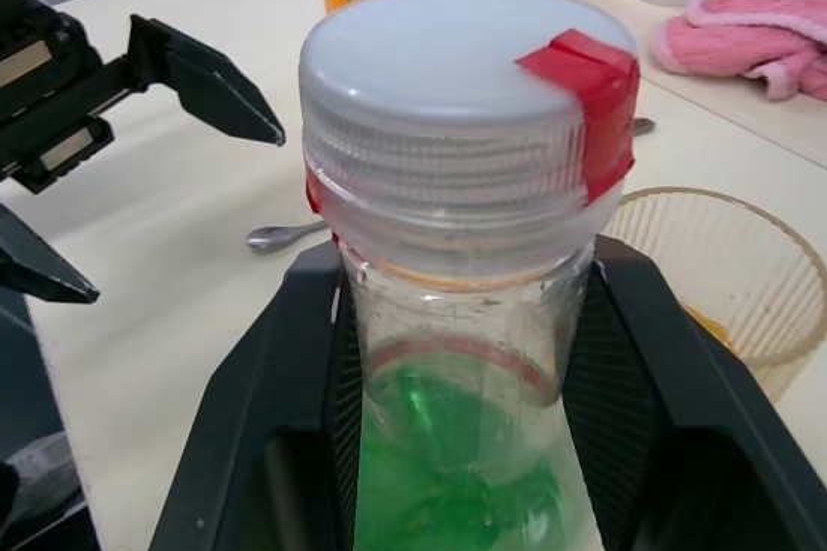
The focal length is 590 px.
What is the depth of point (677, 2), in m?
0.473
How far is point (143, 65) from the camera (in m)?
0.208
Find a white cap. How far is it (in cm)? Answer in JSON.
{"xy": [445, 152], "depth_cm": 5.6}
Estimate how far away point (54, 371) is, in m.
0.255
